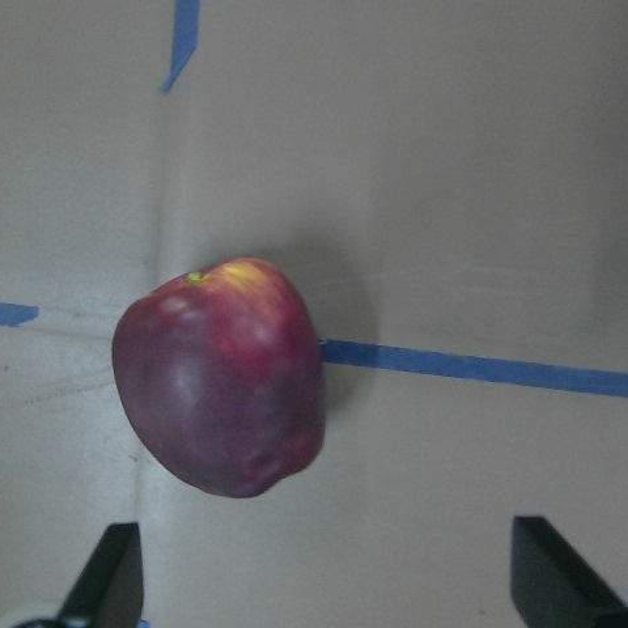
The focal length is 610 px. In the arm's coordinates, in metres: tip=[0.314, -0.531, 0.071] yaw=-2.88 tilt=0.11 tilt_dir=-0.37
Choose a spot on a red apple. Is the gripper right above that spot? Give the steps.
Red apple: at (217, 359)
Where the gripper would land: (325, 452)
Offset right in the picture ≈ -0.032 m
Offset up in the picture ≈ 0.043 m
Picture right, in the arm's axes = (cos(yaw), sin(yaw)) = (cos(-2.88), sin(-2.88)) = (-0.966, -0.259)
Picture up, in the arm's axes = (-sin(yaw), cos(yaw)) = (0.259, -0.966)
Move = offset right × picture right + offset up × picture up = -0.032 × (-0.966, -0.259) + 0.043 × (0.259, -0.966) = (0.042, -0.033) m
Goal = tip + move = (0.314, -0.531) + (0.042, -0.033) = (0.356, -0.564) m
Length of the move = √(0.042² + (-0.033)²) = 0.053 m
Lined up (within 0.02 m)? 0.053 ≥ 0.02, so no
